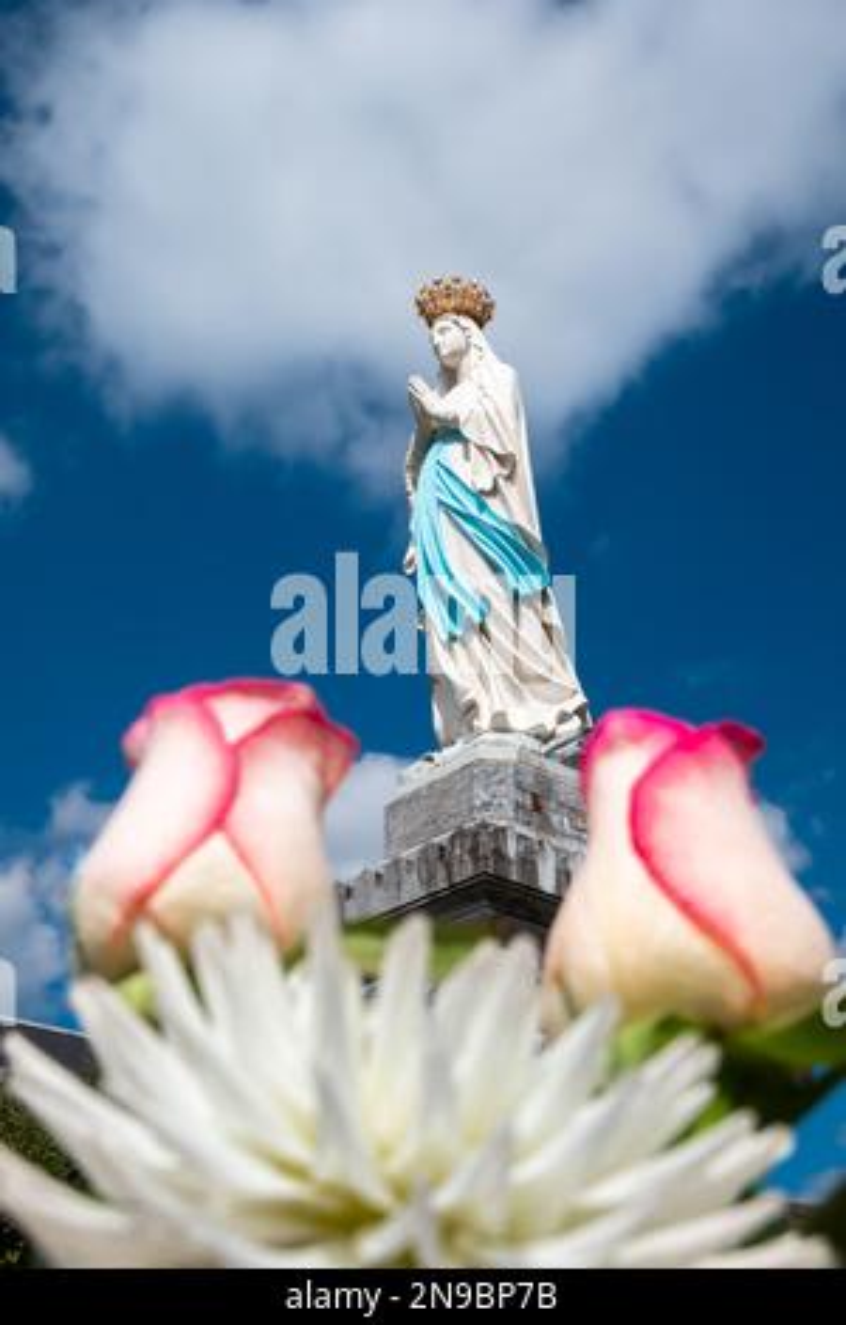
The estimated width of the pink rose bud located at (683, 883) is 0.04 m.
